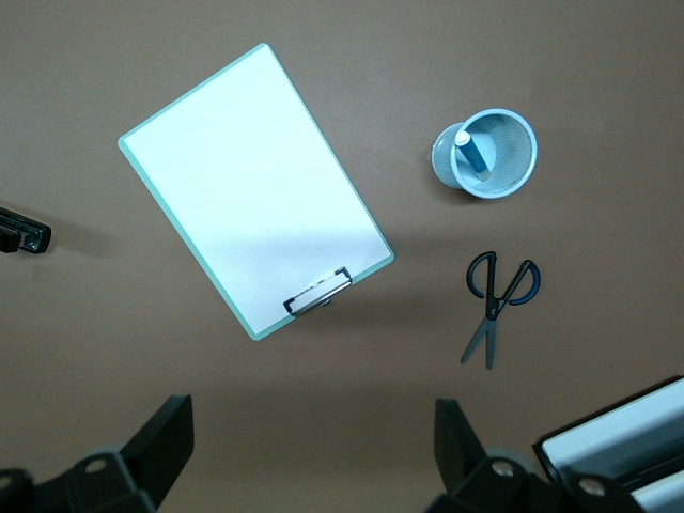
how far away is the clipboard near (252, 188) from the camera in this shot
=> Roughly 52.0 cm
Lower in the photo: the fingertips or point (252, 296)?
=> The fingertips
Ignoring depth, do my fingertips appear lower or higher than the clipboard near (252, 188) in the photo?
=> Lower
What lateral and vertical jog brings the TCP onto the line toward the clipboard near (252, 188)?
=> 10.1 cm left, then 10.5 cm up
